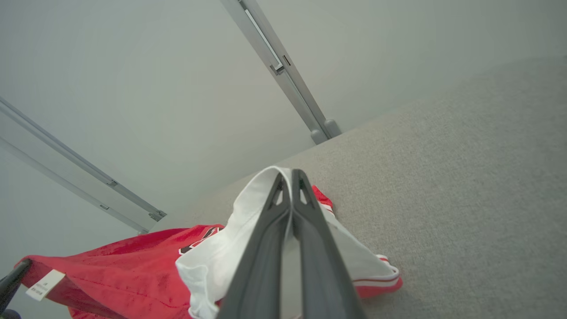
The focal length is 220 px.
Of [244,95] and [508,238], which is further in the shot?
[244,95]

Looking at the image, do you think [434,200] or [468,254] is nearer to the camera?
[468,254]

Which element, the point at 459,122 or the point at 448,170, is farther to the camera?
the point at 459,122

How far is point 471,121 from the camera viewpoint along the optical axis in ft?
0.902

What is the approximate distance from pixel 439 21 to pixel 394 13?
0.375 ft

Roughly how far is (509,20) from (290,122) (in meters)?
0.613

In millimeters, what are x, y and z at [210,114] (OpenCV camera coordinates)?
(-248, -147, 738)

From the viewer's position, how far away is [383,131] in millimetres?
361

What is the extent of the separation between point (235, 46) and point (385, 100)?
0.463m

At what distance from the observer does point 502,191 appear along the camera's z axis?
0.201 m

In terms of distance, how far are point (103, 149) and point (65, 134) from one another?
157 millimetres

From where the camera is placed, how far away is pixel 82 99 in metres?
0.744

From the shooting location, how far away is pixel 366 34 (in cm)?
55.5

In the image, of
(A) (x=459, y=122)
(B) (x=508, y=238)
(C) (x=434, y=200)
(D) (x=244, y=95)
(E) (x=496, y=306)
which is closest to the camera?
(E) (x=496, y=306)

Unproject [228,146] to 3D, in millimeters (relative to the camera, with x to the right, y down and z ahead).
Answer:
(-203, -44, 813)

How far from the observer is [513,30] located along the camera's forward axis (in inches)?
20.00

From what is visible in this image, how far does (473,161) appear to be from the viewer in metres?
0.237

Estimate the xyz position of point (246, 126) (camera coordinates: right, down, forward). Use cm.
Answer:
(-12.7, -11.0, 75.2)

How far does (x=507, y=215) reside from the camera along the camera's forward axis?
0.610 feet

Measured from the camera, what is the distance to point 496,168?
8.59 inches

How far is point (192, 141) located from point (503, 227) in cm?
83.8

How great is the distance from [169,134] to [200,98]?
0.215 meters

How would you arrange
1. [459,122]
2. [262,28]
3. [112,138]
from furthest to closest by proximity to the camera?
[112,138] > [262,28] > [459,122]
